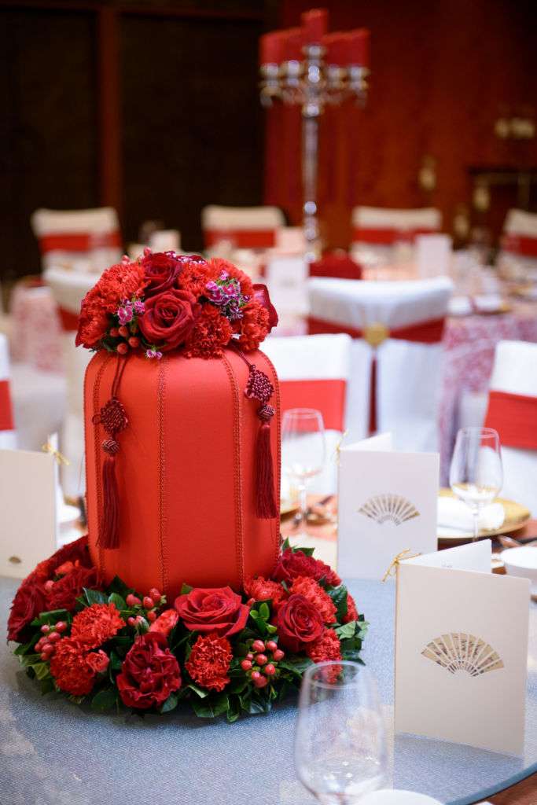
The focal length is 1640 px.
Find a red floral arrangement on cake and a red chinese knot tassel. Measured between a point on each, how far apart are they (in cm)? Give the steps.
Red floral arrangement on cake: at (182, 636), depth ≈ 187.4 cm
Red chinese knot tassel: at (111, 448), depth ≈ 190.0 cm
Gap in the image plane ≈ 22.9 cm
Depth gap = 190.0 - 187.4 = 2.6 cm
Distance = √(gap in the image plane² + depth gap²) = √(22.9² + 2.6²) = 23.0 cm
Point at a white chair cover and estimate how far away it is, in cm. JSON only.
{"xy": [75, 373], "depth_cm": 420.9}
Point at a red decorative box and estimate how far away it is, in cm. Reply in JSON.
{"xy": [180, 472], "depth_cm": 190.0}
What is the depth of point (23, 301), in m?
5.025
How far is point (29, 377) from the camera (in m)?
5.029
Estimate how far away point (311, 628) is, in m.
1.881
